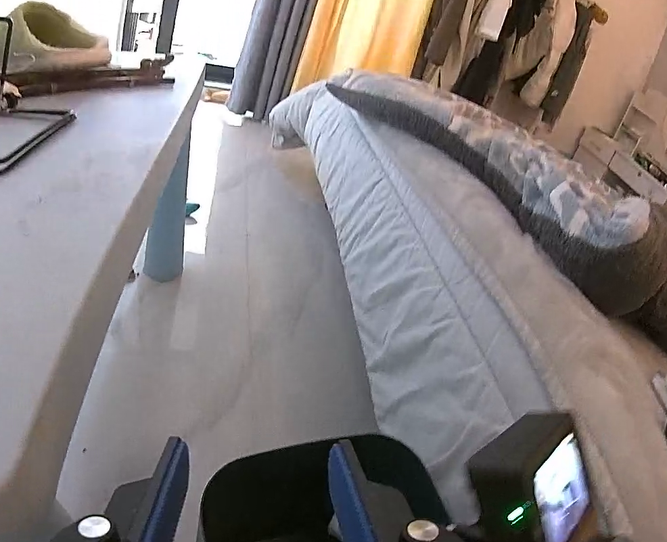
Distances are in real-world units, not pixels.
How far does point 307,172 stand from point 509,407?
1267mm

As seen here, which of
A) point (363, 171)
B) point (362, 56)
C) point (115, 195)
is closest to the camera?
point (115, 195)

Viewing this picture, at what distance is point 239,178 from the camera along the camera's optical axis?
1.293 m

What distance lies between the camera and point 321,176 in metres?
0.955

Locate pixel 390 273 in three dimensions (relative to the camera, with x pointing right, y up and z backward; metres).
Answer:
(0.078, -0.002, -0.563)

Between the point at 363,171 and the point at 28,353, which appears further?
the point at 363,171

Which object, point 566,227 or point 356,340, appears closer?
point 566,227

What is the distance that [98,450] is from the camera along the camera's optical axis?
19.66 inches

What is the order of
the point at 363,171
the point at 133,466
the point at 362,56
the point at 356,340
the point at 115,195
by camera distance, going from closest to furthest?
the point at 115,195 < the point at 133,466 < the point at 363,171 < the point at 356,340 < the point at 362,56

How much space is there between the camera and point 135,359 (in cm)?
65.2

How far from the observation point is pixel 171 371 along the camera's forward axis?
663 mm

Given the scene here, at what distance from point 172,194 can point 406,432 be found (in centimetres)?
59.0

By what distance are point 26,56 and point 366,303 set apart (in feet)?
1.818

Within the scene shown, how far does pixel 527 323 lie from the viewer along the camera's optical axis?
0.353 meters

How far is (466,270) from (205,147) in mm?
1221

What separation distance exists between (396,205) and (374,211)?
51mm

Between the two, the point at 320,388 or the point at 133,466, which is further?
the point at 320,388

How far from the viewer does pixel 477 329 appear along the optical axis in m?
0.398

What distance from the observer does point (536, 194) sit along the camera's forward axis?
497 millimetres

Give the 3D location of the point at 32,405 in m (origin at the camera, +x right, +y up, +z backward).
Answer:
(-0.109, -0.046, -0.116)

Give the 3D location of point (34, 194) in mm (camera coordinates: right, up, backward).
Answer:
(-184, 58, -212)

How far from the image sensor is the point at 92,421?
53.1 centimetres

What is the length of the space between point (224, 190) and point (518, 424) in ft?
3.761
